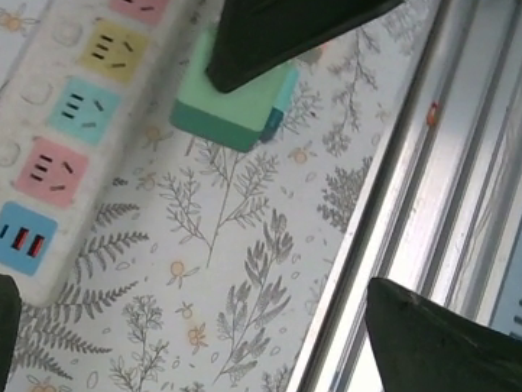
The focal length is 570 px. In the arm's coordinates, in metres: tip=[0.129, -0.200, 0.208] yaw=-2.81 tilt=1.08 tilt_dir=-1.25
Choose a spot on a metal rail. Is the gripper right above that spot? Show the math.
Metal rail: at (422, 200)
Where the gripper would land: (185, 317)
Offset right in the picture ≈ 0.153 m
Offset up in the picture ≈ 0.075 m
Picture right, in the arm's axes = (cos(yaw), sin(yaw)) = (cos(-2.81), sin(-2.81)) = (-0.946, -0.326)
Picture up, in the arm's axes = (-sin(yaw), cos(yaw)) = (0.326, -0.946)
Move = offset right * picture right + offset up * picture up = 0.153 * (-0.946, -0.326) + 0.075 * (0.326, -0.946) = (-0.120, -0.121) m
Target = tip + move = (0.129, -0.200) + (-0.120, -0.121) = (0.009, -0.321) m
Distance to move = sqrt((-0.120)^2 + (-0.121)^2) = 0.170 m
Lined up (within 0.02 m)? 0.170 >= 0.02, so no
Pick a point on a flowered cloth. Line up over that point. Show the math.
Flowered cloth: at (206, 302)
Where the gripper would land: (185, 317)
Offset right in the picture ≈ 0.012 m
Offset up in the picture ≈ 0.008 m
Picture right, in the arm's axes = (cos(yaw), sin(yaw)) = (cos(-2.81), sin(-2.81)) = (-0.946, -0.326)
Picture up, in the arm's axes = (-sin(yaw), cos(yaw)) = (0.326, -0.946)
Move = offset right * picture right + offset up * picture up = 0.012 * (-0.946, -0.326) + 0.008 * (0.326, -0.946) = (-0.009, -0.011) m
Target = tip + move = (0.129, -0.200) + (-0.009, -0.011) = (0.120, -0.211) m
Distance to move = sqrt((-0.009)^2 + (-0.011)^2) = 0.014 m
Already lined up (within 0.02 m)? 0.014 < 0.02, so yes
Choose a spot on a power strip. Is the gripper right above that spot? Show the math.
Power strip: at (38, 84)
Where the gripper would land: (185, 317)
Offset right in the picture ≈ -0.089 m
Offset up in the picture ≈ 0.135 m
Picture right, in the arm's axes = (cos(yaw), sin(yaw)) = (cos(-2.81), sin(-2.81)) = (-0.946, -0.326)
Picture up, in the arm's axes = (-sin(yaw), cos(yaw)) = (0.326, -0.946)
Move = offset right * picture right + offset up * picture up = -0.089 * (-0.946, -0.326) + 0.135 * (0.326, -0.946) = (0.128, -0.099) m
Target = tip + move = (0.129, -0.200) + (0.128, -0.099) = (0.257, -0.299) m
Distance to move = sqrt(0.128^2 + (-0.099)^2) = 0.162 m
Lined up (within 0.02 m)? 0.162 >= 0.02, so no
